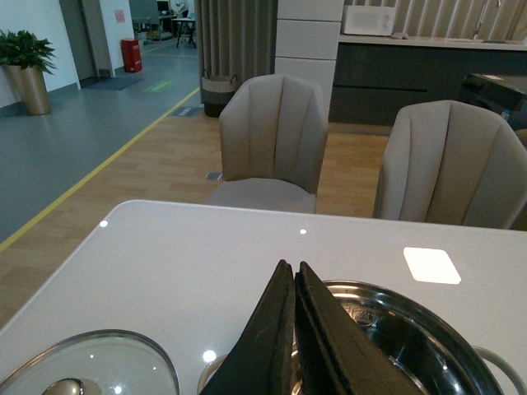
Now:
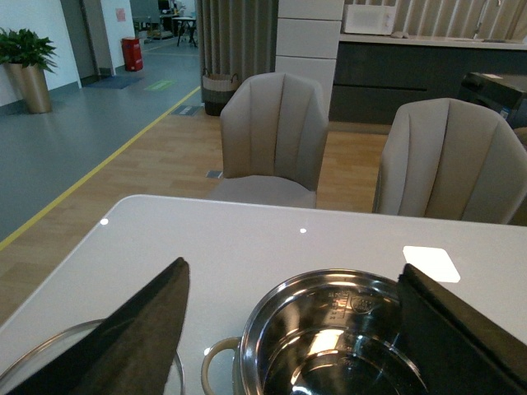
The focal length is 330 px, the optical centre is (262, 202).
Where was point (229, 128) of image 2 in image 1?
[228, 131]
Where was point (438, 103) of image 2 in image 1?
[439, 105]
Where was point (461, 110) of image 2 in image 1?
[462, 113]
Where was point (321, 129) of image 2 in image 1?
[321, 131]
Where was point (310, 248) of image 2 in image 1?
[310, 255]
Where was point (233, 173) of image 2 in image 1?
[232, 175]
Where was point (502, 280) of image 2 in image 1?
[506, 287]
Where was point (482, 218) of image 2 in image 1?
[484, 221]
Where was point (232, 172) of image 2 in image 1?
[231, 175]
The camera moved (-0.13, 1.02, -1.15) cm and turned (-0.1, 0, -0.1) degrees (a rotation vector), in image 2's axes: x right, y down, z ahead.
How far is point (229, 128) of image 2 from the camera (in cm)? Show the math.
In image 1: (228, 131)
Lens distortion: small
Corrected for the turn = (228, 131) rotated by (0.1, 0, 0.1) degrees = (228, 130)
Disparity in y = 130 - 128 = 2 px, too small to triangulate
Estimated depth: about 144.7 cm
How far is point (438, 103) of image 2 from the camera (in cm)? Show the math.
In image 1: (439, 105)
Lens distortion: small
Corrected for the turn = (439, 105) rotated by (0.1, 0, 0.1) degrees = (439, 105)
Disparity in y = 105 - 103 = 2 px, too small to triangulate
Estimated depth: about 114.5 cm
